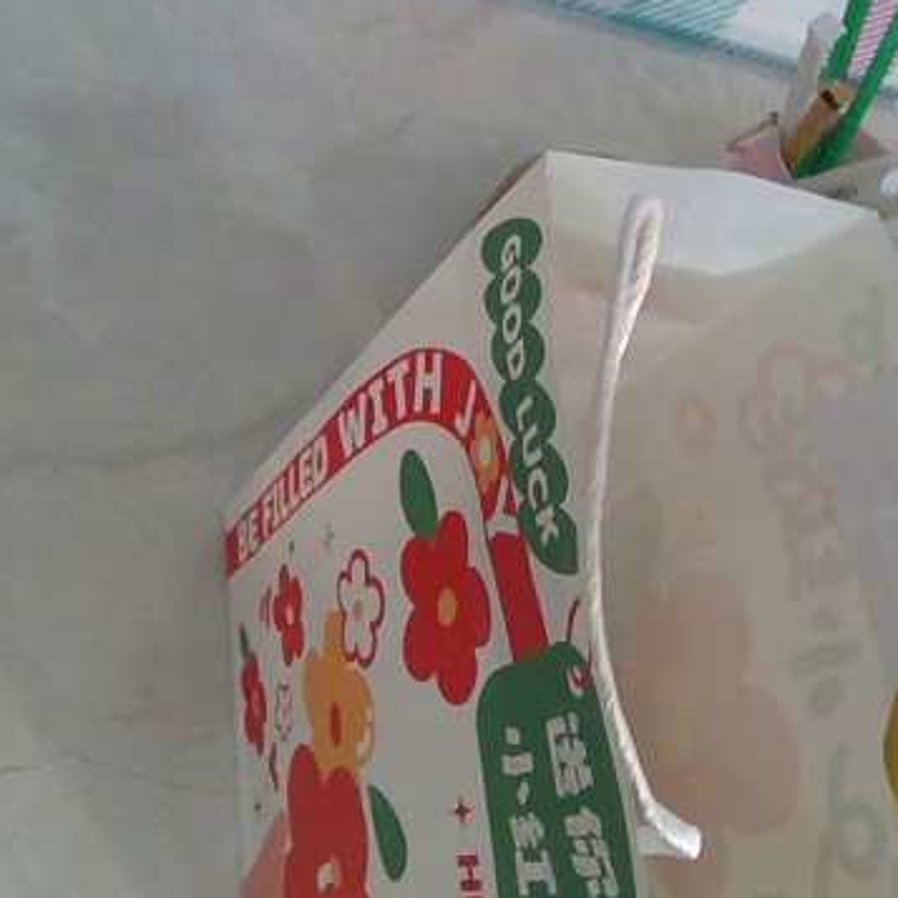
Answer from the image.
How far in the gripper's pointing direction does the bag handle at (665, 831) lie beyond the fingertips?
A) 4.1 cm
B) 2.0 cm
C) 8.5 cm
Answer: A
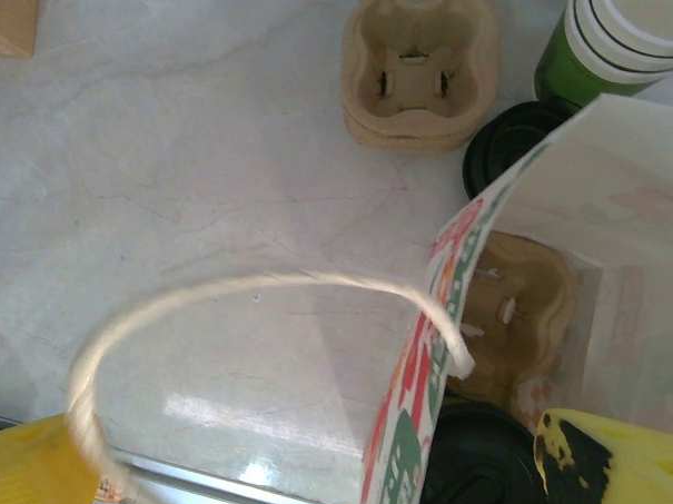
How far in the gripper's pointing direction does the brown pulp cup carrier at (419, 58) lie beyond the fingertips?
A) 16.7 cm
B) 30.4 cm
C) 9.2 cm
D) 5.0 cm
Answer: B
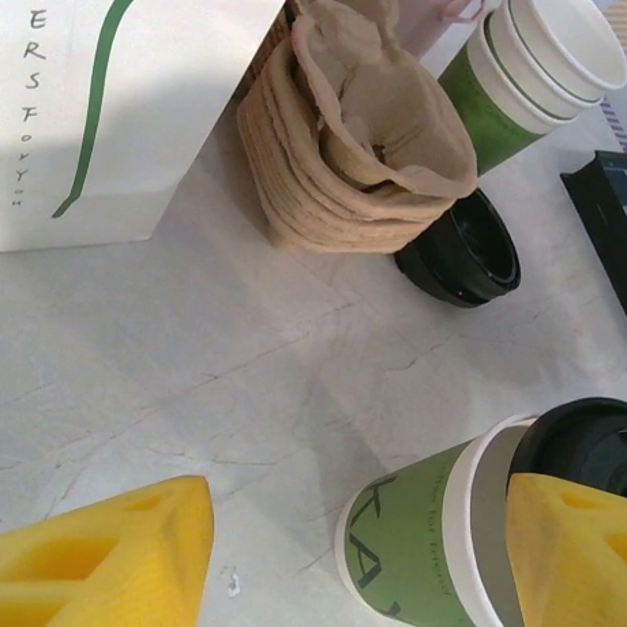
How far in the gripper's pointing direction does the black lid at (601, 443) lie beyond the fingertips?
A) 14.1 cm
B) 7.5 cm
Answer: B
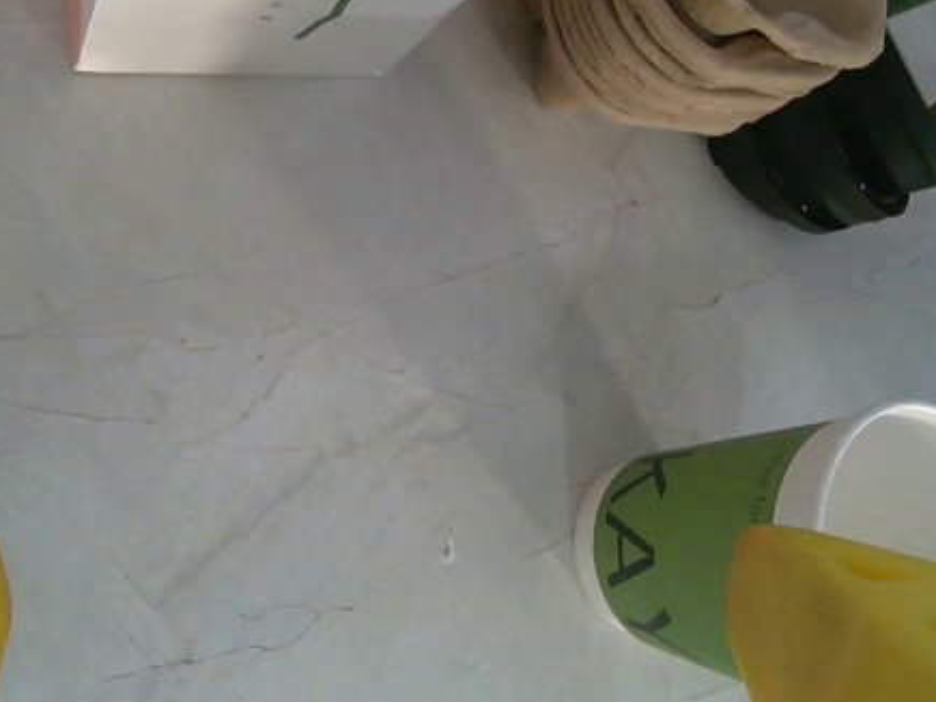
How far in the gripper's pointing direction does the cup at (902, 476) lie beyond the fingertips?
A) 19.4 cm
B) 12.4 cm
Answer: B
